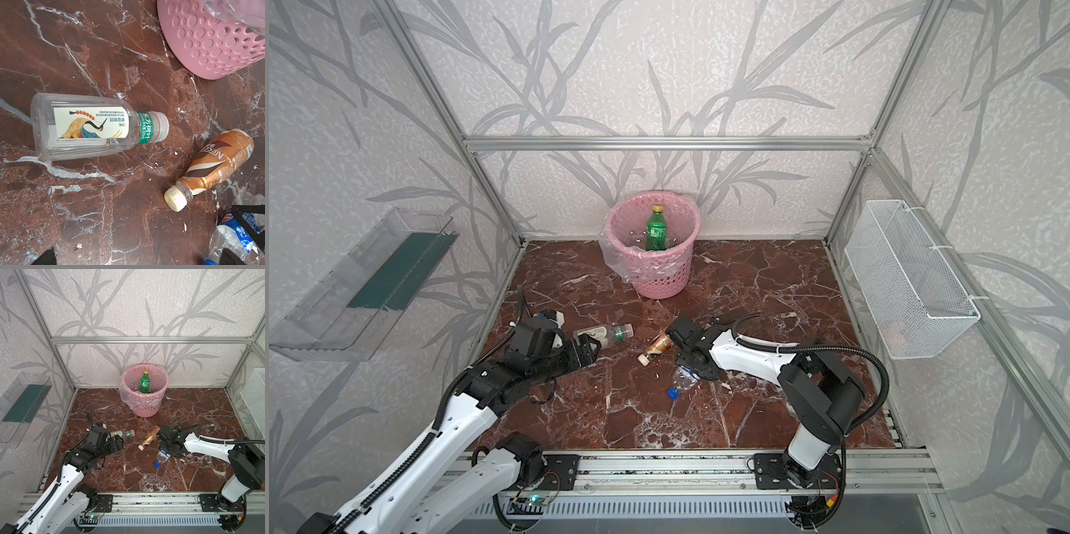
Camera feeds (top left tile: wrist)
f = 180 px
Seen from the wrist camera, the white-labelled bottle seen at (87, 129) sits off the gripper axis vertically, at 3.4 cm up.
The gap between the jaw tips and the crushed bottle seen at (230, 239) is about 26.3 cm.
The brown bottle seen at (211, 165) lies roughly 20.7 cm from the fingertips.
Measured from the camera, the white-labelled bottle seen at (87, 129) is 17.1 cm away.
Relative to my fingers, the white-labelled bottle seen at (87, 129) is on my left.
